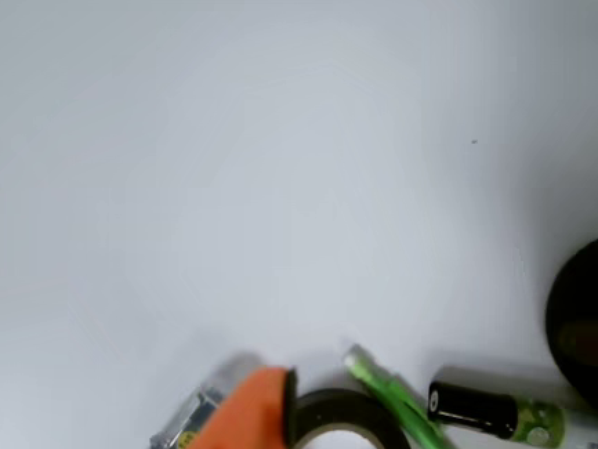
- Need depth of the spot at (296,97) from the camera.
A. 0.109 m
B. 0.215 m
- B.
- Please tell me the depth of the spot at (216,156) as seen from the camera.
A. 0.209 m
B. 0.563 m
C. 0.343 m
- A.
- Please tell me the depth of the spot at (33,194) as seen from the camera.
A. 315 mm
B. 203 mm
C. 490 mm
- B.
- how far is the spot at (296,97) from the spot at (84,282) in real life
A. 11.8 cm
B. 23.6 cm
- A.
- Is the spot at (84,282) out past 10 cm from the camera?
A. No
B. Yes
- B.
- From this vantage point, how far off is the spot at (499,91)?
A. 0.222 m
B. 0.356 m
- A.
